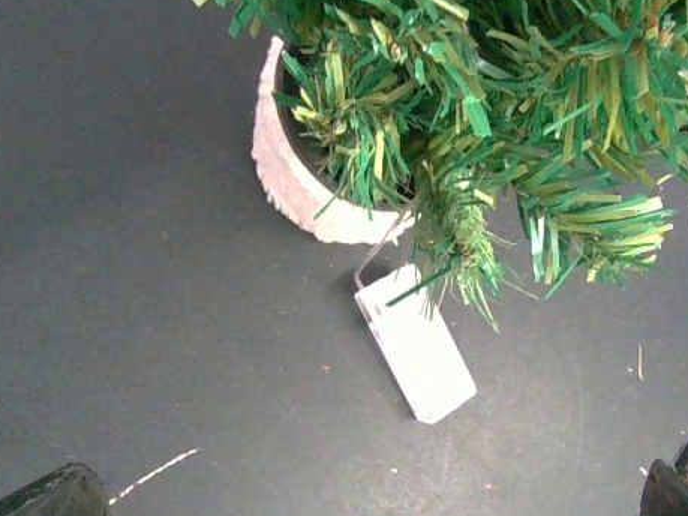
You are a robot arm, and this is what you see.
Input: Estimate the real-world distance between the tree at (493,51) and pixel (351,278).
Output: Around 198 millimeters.
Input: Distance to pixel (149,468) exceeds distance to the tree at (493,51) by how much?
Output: Around 138 millimeters.
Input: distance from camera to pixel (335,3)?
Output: Around 117 millimeters.
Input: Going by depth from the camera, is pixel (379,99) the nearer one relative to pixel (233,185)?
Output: Yep.
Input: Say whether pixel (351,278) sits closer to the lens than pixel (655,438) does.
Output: Yep.
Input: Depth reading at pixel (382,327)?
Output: Around 293 millimeters.
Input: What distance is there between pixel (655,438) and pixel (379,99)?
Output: Around 337 millimeters.
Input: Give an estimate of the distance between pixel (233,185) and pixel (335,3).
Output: Around 187 millimeters.
